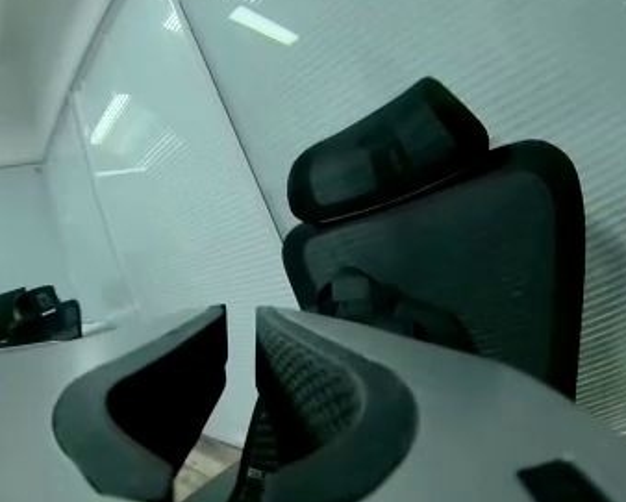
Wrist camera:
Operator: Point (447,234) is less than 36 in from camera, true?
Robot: yep
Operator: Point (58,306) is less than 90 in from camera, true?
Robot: yep
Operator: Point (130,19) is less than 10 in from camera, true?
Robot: nope
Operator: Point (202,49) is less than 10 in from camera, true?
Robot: nope
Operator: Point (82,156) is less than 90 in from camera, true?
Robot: yep
